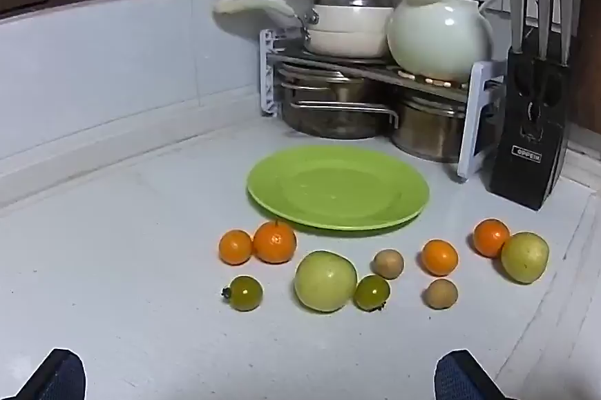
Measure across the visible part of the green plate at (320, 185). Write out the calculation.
Physical size ≈ 21.9 cm
Edge pixels: (247, 182), (428, 192)
Size in the image = √((428 - 247)² + (192 - 182)²) = 181 px
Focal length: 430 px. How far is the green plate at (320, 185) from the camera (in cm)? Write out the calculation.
Distance = focal length × physical size / size in the image = 430 × 21.9 / 181 = 52.0 cm
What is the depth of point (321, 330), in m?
0.328
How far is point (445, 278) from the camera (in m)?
0.374
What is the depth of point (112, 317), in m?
0.344
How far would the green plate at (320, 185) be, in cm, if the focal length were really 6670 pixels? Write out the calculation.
Distance = focal length × physical size / size in the image = 6670 × 21.9 / 181 = 807.0 cm
